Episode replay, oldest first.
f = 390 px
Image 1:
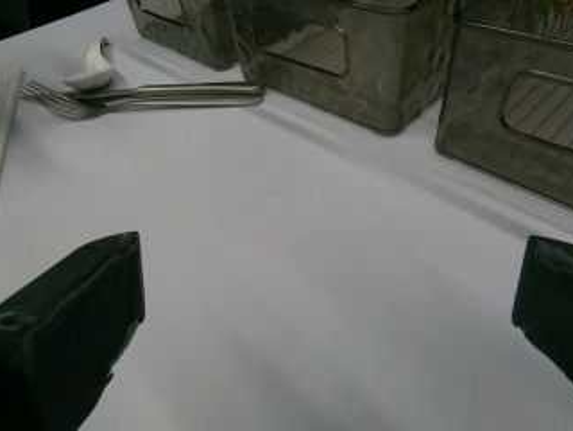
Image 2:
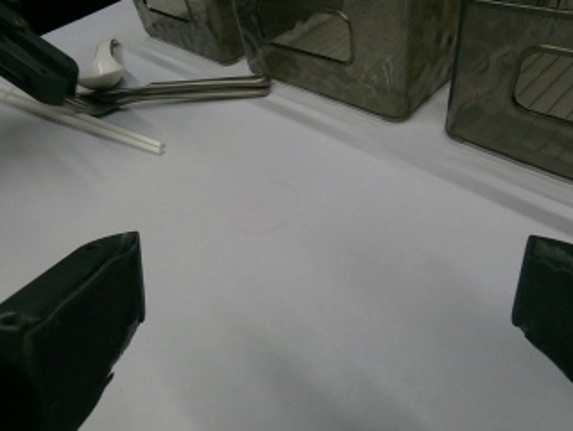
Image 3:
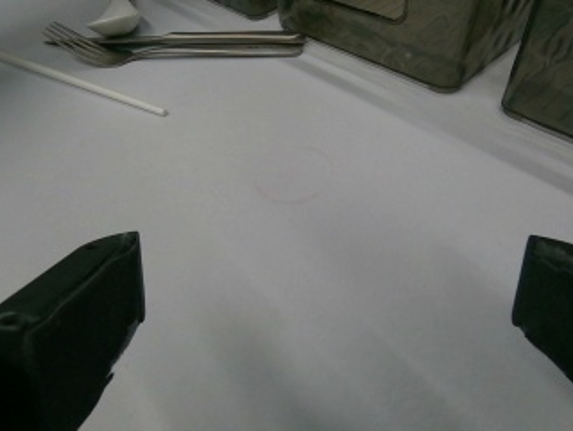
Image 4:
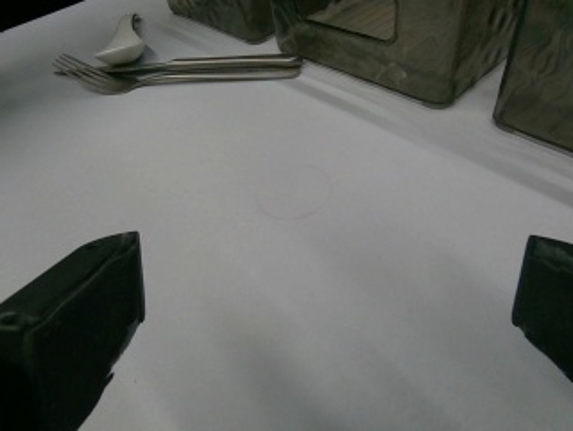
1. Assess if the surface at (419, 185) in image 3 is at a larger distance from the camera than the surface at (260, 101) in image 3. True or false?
False
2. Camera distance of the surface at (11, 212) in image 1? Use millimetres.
The camera is separated from the surface at (11, 212) in image 1 by 247 mm.
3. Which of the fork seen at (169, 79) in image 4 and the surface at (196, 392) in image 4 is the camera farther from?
Of the pair the fork seen at (169, 79) in image 4 and the surface at (196, 392) in image 4, the one farther out is the fork seen at (169, 79) in image 4.
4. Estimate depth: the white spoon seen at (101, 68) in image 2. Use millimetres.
The white spoon seen at (101, 68) in image 2 sits 347 mm from the camera.
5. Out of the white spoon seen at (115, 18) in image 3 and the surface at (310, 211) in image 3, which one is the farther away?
Between the white spoon seen at (115, 18) in image 3 and the surface at (310, 211) in image 3, the object deeper in the scene is the white spoon seen at (115, 18) in image 3.
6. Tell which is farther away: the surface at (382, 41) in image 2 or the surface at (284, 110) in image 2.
Between the surface at (382, 41) in image 2 and the surface at (284, 110) in image 2, the one lying at greater depth is the surface at (284, 110) in image 2.
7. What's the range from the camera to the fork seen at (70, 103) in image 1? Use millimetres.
The z-distance from the camera to the fork seen at (70, 103) in image 1 is 327 mm.
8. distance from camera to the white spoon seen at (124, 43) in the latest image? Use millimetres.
The distance between the camera and the white spoon seen at (124, 43) in the latest image comes out to 328 mm.
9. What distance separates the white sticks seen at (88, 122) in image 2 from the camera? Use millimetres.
The estimated depth of the white sticks seen at (88, 122) in image 2 from the camera is 316 mm.
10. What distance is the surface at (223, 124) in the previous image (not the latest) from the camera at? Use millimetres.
The camera is separated from the surface at (223, 124) in the previous image (not the latest) by 227 mm.
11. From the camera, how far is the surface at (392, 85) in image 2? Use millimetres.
From where the picture was taken, the surface at (392, 85) in image 2 is about 229 mm away.
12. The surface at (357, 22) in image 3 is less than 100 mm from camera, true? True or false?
False
